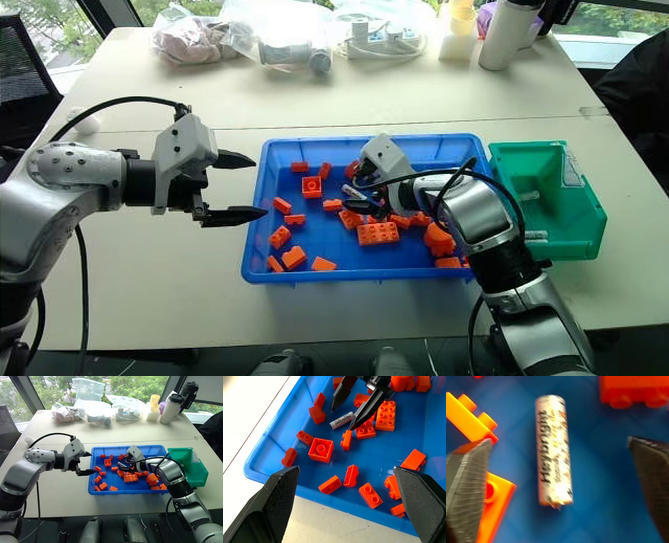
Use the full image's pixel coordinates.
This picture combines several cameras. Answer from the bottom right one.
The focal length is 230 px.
**Question:** Please estimate the real-world length of the battery at (553,457), taking its longest visible dimension. (in cm) A rough figure will do.
**Answer:** 5

**Question:** Estimate depth: the battery at (553,457). (in cm) A rough figure will do.
**Answer:** 10

**Question:** Quick one: is the battery at (553,457) under 2.7 cm wide?
**Answer:** Yes.

